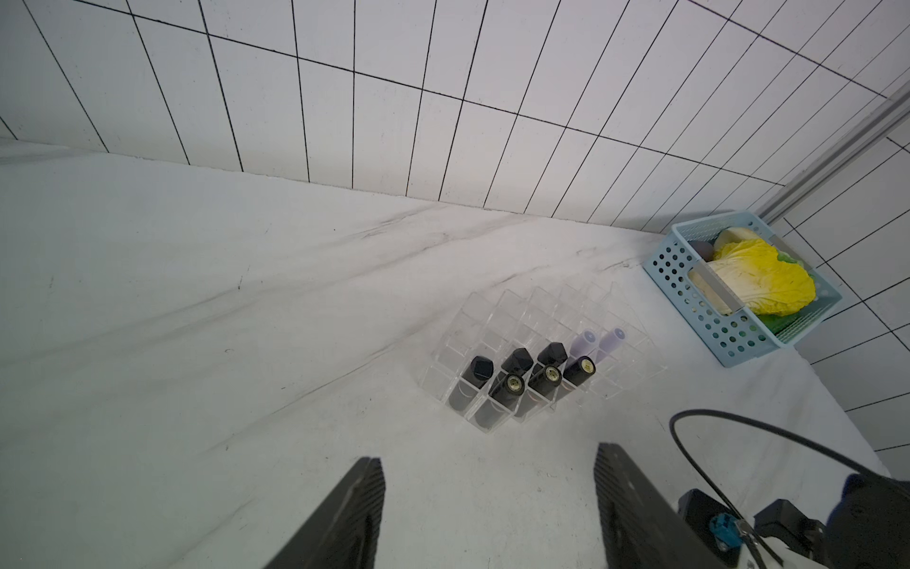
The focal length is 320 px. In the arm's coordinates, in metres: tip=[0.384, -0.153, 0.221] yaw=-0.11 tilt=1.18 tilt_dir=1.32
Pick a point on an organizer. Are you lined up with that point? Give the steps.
Organizer: pixel (491, 328)
Where the gripper would land, going straight down: (385, 528)
Gap right in the picture ≈ 0.093 m
Gap up in the picture ≈ 0.181 m
Picture right, in the arm's axes = (cos(yaw), sin(yaw)) = (cos(-0.11), sin(-0.11)) = (0.994, -0.110)
Picture up, in the arm's axes = (-sin(yaw), cos(yaw)) = (0.110, 0.994)
Move = gap right × picture right + gap up × picture up = 0.093 × (0.994, -0.110) + 0.181 × (0.110, 0.994) = (0.112, 0.170) m
New position = tip + move = (0.384, -0.153) + (0.112, 0.170) = (0.496, 0.017) m
Distance to move = √(0.112² + 0.170²) = 0.204 m
Lined up (within 0.02 m)? 0.204 ≥ 0.02, so no
